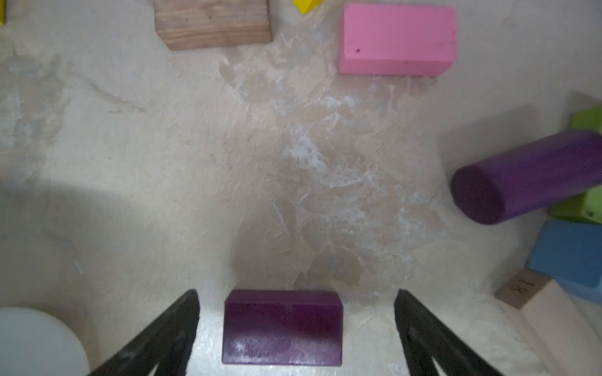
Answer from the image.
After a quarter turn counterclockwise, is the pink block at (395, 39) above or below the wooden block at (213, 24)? above
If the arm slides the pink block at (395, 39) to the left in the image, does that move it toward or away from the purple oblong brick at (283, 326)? toward
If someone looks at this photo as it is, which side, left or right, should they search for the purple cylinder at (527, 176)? right
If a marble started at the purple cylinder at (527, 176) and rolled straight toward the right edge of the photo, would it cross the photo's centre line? no
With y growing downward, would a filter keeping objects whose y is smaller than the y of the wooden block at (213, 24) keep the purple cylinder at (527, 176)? no
